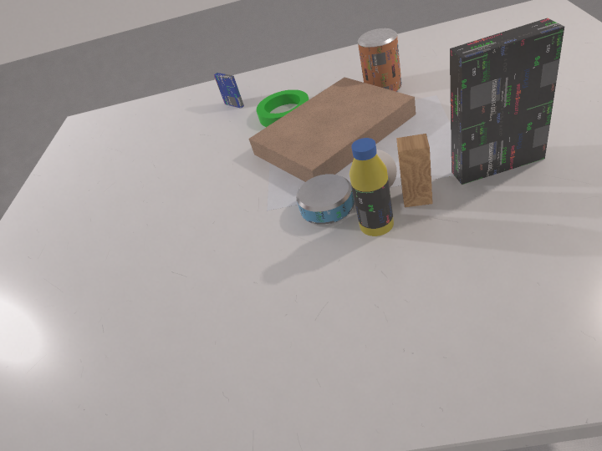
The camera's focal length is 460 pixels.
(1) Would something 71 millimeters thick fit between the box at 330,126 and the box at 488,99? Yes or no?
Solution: Yes
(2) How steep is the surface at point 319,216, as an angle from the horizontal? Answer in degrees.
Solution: 90
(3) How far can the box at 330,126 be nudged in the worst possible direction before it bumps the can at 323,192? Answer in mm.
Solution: 11
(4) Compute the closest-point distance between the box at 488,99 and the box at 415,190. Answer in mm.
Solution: 44
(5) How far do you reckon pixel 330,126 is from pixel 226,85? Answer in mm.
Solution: 314
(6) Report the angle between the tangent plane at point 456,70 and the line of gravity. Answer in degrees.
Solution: 0
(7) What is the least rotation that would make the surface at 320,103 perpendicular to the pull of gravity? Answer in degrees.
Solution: 0
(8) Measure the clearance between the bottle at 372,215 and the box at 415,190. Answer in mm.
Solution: 26
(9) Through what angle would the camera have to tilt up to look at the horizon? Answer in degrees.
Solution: 41
